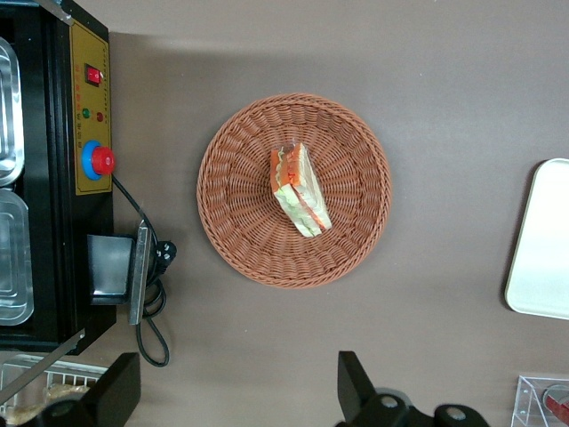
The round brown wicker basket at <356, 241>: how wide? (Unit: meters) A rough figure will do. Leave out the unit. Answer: 0.29
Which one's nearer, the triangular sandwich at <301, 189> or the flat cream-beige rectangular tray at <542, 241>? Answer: triangular sandwich
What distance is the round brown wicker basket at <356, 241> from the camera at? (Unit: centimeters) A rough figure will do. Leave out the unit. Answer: 55
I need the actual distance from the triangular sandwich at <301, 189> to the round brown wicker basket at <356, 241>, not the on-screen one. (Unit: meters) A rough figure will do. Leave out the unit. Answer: 0.15
